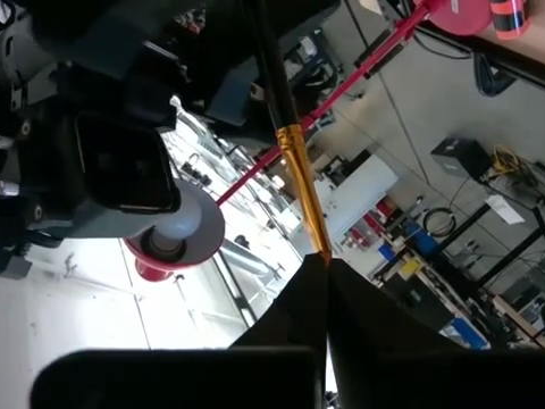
How far away does the gold ferrule at (319, 247) sit from the point where this was shot?
Options: 0.10 m | 0.17 m
-> 0.10 m
Looking at this photo, is point (397, 96) or point (352, 193) farther from where the picture was taken?
Options: point (352, 193) | point (397, 96)
-> point (352, 193)
Distance of point (509, 127) from the lens?
Options: 6.52 m | 1.34 m | 3.85 m | 2.27 m
-> 2.27 m
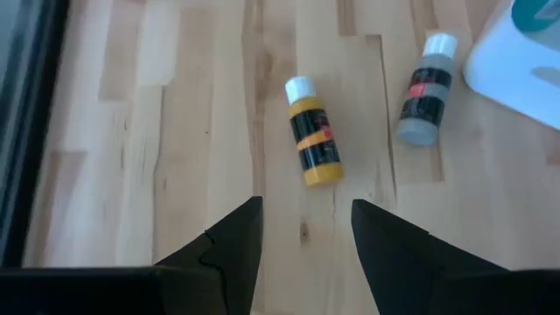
How far away does the grey bottle at (426, 87) sit from the point where this was shot?
Options: 0.24 m | 0.47 m
-> 0.24 m
Looking at this photo, is point (224, 135) or the yellow bottle at (312, 131) farther from where the picture was taken?
Options: point (224, 135) | the yellow bottle at (312, 131)
-> point (224, 135)
Distance of point (10, 204) from the lens?
Options: 0.27 m | 1.78 m | 0.51 m | 0.95 m
-> 0.27 m
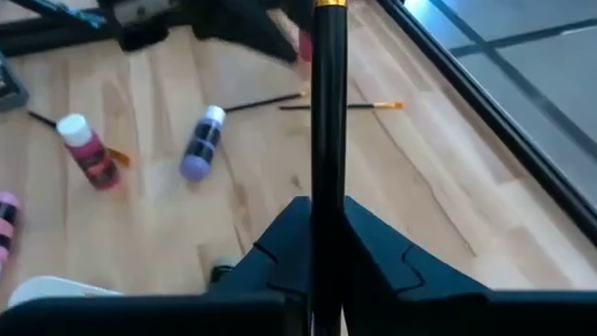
How far away does point (198, 132) sit from the point where this was shot?
Options: 0.71 m | 0.47 m
-> 0.47 m
Looking at this photo, is the thin black paintbrush at (328, 81) or point (247, 142) farther from where the picture was taken?
Options: the thin black paintbrush at (328, 81) | point (247, 142)
-> point (247, 142)
Distance of point (588, 217) from the lens?
Options: 0.26 m | 0.43 m
-> 0.43 m
